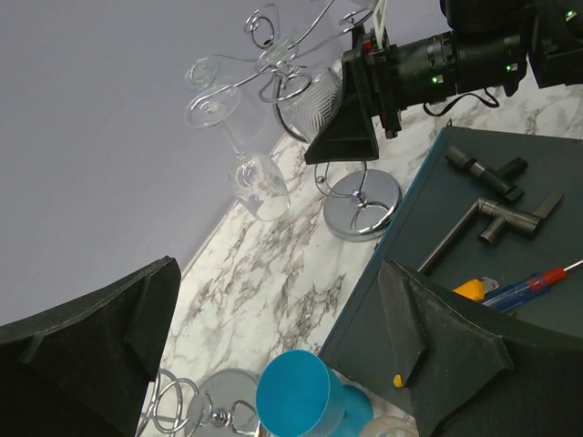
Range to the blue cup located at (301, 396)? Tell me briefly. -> Close to 41.5 cm.
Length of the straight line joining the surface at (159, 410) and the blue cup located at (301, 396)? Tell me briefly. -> ~32.7 cm
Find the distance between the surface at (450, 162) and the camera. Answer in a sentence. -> I'd estimate 56.4 cm.
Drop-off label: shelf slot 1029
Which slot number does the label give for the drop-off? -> The label gives slot 1029.
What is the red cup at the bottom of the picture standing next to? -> The cup at the bottom is blue, not red, and it is next to the chrome base of a metal stand.
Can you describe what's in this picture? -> A black robot arm reaches toward glasses hanging on a curly chrome stand, with a blue cup on a marble-patterned surface and a dark panel holding a screwdriver and grey pipe-like parts.
